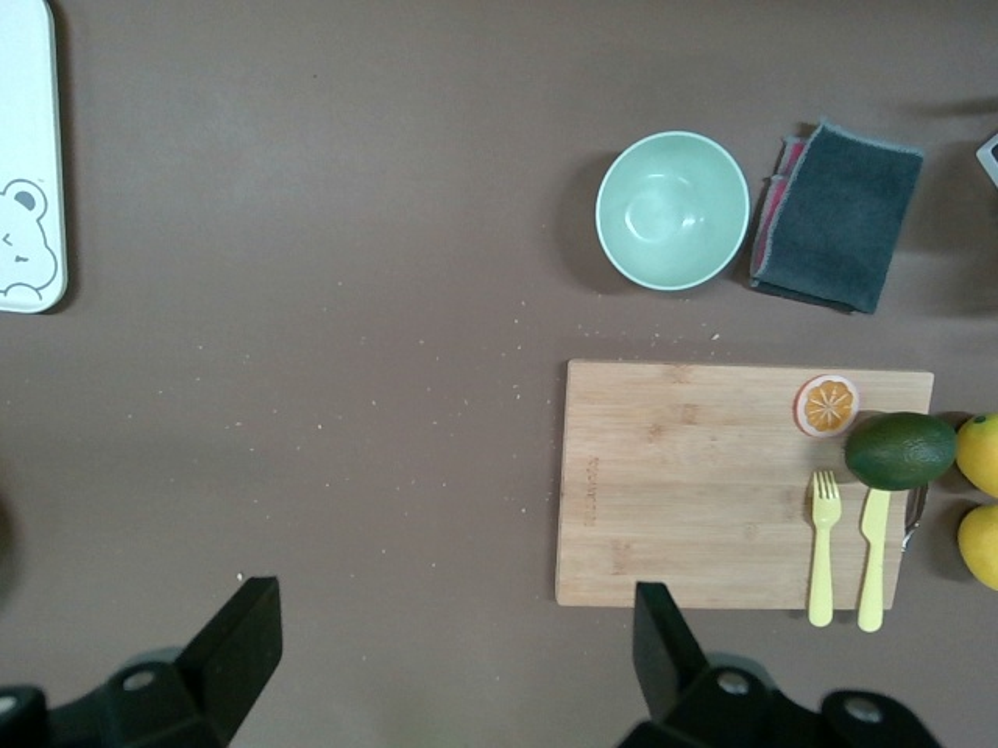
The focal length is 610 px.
[INFO] breadth of the pale green bowl at pixel [674, 194]: 117 mm.
[INFO] the pale green bowl at pixel [674, 194] depth (from camera): 496 mm.
